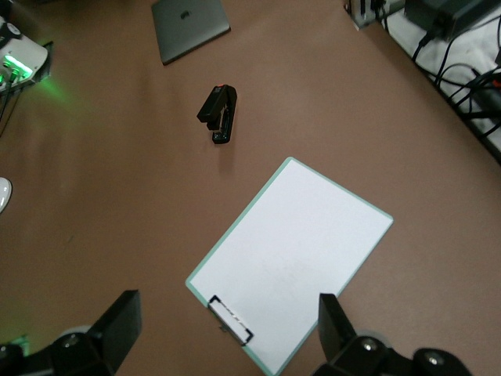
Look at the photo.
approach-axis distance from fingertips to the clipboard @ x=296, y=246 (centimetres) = 34
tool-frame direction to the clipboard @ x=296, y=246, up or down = down
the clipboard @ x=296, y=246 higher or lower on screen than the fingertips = higher
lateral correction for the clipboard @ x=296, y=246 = right
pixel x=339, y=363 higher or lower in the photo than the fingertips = lower
